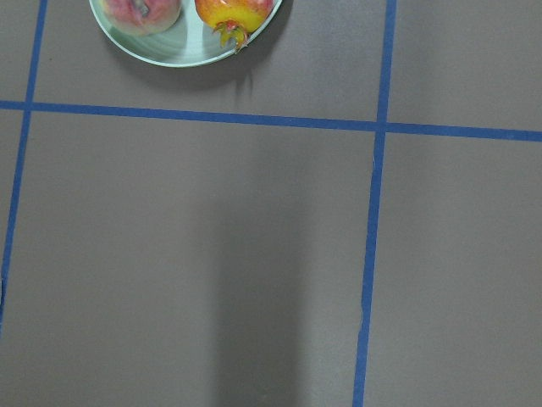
The camera is separated from the surface at [445, 164] by 15.4 in.
In the real scene, the surface at [43, 388] and the surface at [412, 83] are separated by 20.5 in, point to point.
Straight-line distance, the surface at [445, 164] to the surface at [291, 326]: 8.9 in.
The distance from the camera to the surface at [43, 388] comes out to 17.2 in.
